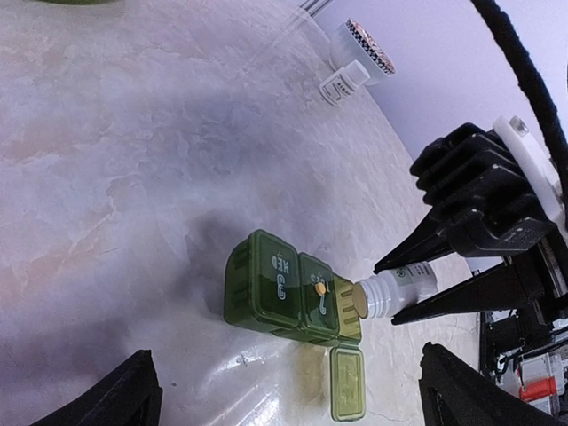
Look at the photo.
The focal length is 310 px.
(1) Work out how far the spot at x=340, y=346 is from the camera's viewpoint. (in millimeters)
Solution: It's about 153 millimeters away.
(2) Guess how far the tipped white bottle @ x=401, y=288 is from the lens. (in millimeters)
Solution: 159 millimeters or so.
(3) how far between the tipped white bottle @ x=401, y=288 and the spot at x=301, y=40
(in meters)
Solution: Estimated: 0.408 meters.
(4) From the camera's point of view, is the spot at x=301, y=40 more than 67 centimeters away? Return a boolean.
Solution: False
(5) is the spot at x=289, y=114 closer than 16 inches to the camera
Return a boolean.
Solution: True
